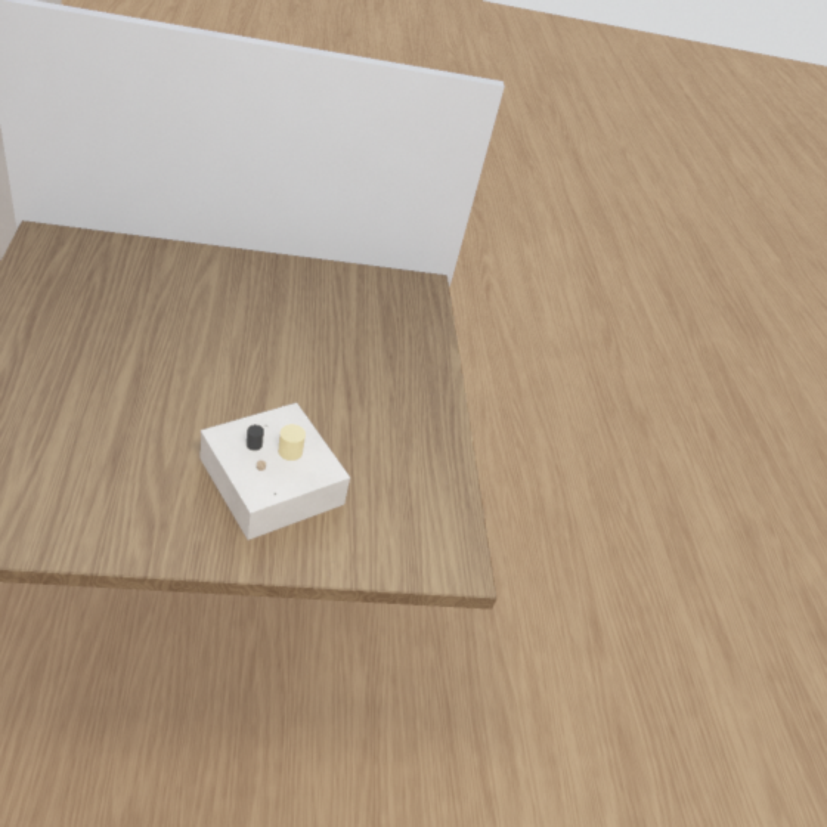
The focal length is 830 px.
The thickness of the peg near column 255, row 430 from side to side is 2.3 cm.
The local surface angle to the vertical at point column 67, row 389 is 90 deg.
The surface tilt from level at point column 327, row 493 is 89 deg.
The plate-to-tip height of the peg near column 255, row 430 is 2.9 cm.
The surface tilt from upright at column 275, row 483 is 90 deg.
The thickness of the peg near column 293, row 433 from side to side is 3.5 cm.
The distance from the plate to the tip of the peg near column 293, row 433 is 3.7 cm.
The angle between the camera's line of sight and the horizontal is 43 deg.
